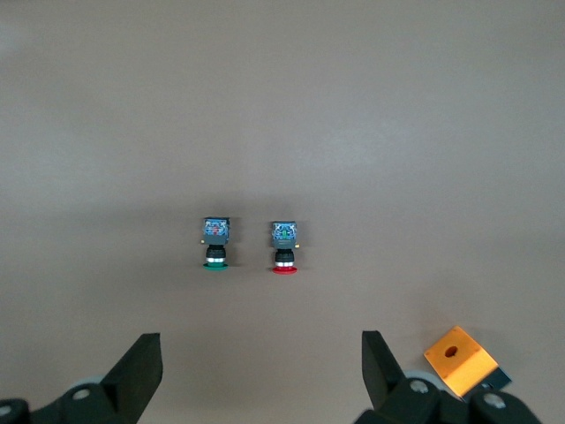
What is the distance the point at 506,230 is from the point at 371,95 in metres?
0.293

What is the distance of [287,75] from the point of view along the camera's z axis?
0.505 metres

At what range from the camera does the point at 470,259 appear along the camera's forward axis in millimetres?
528

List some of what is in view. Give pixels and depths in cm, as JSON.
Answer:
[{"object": "red button", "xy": [283, 246], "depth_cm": 50.5}]

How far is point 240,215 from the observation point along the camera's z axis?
0.530 m

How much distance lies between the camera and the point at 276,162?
520mm

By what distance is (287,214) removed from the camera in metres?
0.528

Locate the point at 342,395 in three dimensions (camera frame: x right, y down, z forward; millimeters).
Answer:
(94, 299, 558)

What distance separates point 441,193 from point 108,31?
0.558 m

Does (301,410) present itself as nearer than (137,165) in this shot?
No

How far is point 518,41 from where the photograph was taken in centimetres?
49.1

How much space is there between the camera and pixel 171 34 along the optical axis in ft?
1.650

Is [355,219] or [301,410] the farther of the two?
[301,410]

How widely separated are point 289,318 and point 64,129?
45.8cm

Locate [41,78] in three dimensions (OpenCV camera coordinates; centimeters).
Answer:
(-37.1, -20.6, 51.5)

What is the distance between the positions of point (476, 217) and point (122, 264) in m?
0.559

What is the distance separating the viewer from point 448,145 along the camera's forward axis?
1.674 ft
